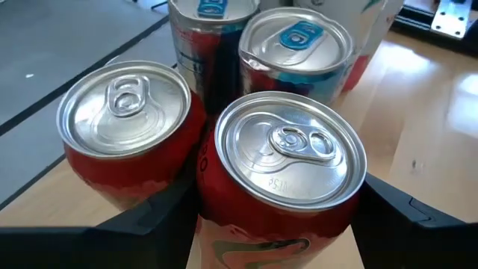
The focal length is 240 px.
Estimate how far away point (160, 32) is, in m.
1.816
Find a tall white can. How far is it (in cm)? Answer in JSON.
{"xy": [355, 13], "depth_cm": 15.0}
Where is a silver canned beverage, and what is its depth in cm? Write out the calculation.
Pixel: (296, 44)
Endpoints: (239, 45), (348, 61)
Apparent span = sqrt((348 - 239)^2 + (61 - 45)^2) = 110 px
Actual span: about 5.1 cm
Depth = focal length * actual span / apparent span = 240 * 5.1 / 110 = 11.1 cm
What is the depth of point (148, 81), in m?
0.105
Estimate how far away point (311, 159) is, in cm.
8.1
